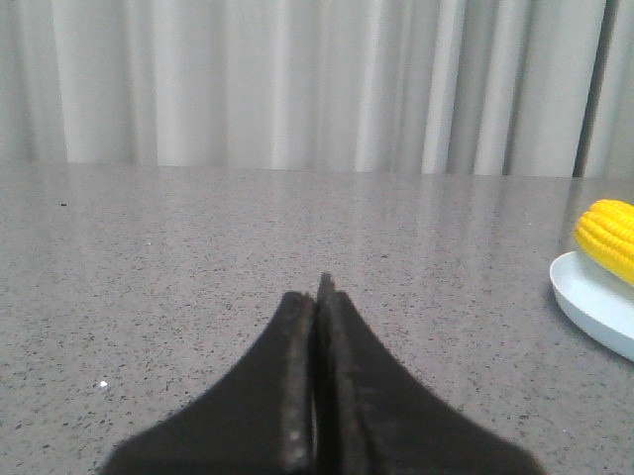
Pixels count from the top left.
the depth at point (605, 225)? Roughly is fine. Don't use digits.
thirty-seven centimetres
Between point (378, 255) and point (226, 168), how far is it? Roughly is fine. Don't use digits.
thirty-eight centimetres
How far back from the lens is point (533, 250)? Roughly is fine. Don't use digits.
forty-six centimetres
Give the depth of point (378, 255) relative to the camera. Roughly is fine. Don't use digits.
forty-four centimetres
Looking at this photo, would you say point (226, 168) is nearer to the camera than point (50, 352)? (Y/N)
N
